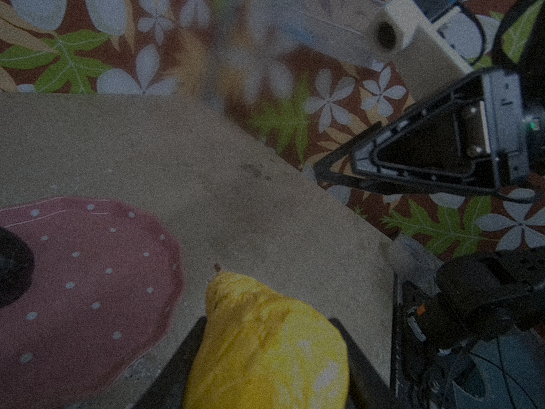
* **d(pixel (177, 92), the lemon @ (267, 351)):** 788 millimeters
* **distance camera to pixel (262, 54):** 666 millimeters
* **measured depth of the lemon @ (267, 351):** 61 millimeters
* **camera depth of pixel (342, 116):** 616 millimeters
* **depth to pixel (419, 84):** 184 millimeters
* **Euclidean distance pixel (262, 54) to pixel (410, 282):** 666 millimeters
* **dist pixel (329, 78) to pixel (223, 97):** 367 millimeters
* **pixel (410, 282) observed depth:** 470 millimeters
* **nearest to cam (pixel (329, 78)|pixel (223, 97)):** pixel (329, 78)
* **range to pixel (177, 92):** 699 millimeters
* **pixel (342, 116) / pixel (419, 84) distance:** 456 millimeters
